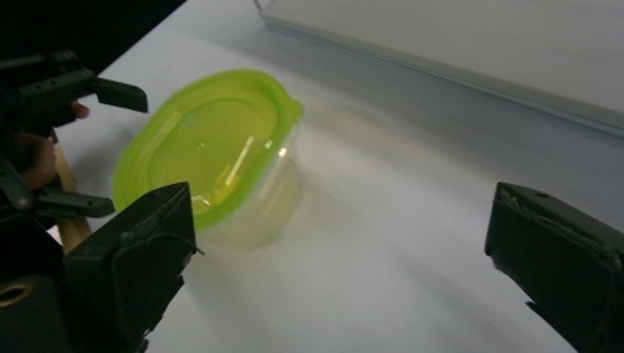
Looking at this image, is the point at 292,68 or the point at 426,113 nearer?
the point at 426,113

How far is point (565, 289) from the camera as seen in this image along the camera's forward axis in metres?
0.067

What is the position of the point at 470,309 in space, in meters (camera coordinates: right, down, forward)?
(0.069, 0.058, 0.138)

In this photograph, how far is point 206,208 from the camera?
0.521 feet

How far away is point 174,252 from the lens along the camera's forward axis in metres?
0.079

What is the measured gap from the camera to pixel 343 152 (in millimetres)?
208

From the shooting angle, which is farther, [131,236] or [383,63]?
[383,63]

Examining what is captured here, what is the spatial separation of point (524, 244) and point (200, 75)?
12.52 inches

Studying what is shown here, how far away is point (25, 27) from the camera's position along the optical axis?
77.1 cm

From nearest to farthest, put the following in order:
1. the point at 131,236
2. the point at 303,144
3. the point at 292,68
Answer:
the point at 131,236 < the point at 303,144 < the point at 292,68

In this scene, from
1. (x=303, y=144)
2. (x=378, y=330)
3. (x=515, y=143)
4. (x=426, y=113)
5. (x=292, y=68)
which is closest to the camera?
(x=378, y=330)

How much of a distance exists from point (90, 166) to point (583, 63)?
0.385 metres

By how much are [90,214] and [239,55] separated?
196 millimetres

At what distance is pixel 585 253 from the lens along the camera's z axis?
0.203 ft

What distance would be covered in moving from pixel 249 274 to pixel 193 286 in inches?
1.54

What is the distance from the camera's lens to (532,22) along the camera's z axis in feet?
0.609

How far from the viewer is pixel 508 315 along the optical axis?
0.132 metres

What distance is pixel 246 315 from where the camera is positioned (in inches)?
6.86

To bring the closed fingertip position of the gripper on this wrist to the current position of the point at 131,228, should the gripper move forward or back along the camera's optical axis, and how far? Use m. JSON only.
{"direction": "back", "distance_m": 0.046}

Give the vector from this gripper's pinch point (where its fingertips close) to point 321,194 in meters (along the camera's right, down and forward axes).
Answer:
(-0.003, 0.005, 0.084)

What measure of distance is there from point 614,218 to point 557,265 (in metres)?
0.101

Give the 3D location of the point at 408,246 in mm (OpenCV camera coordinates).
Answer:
(49, 36, 161)

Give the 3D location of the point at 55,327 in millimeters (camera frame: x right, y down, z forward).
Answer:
(-40, 24, 50)

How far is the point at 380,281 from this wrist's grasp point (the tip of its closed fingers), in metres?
0.069

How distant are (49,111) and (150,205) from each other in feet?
0.751

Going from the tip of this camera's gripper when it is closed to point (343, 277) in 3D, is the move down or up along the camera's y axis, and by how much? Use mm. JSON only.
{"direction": "down", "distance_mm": 46}

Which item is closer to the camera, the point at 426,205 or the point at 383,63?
the point at 426,205
